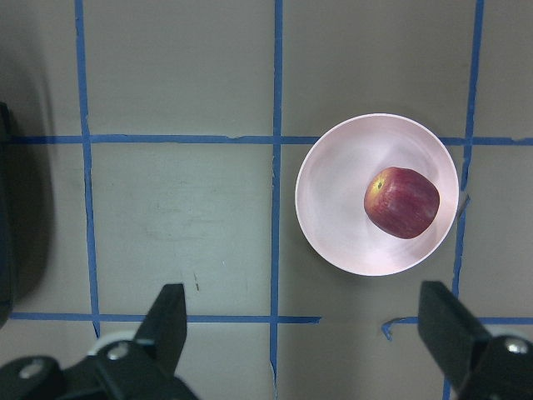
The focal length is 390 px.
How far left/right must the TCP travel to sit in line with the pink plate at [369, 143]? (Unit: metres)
0.100 m right
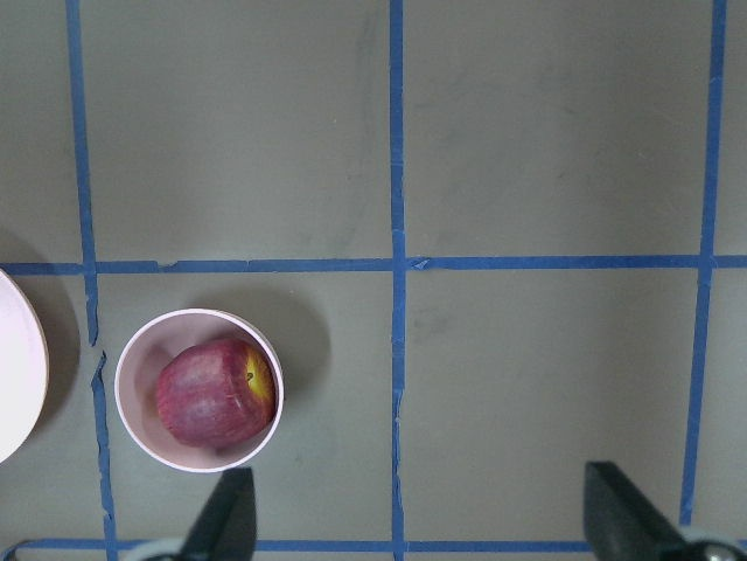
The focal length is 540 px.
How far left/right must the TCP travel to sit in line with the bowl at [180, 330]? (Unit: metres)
0.163 m left
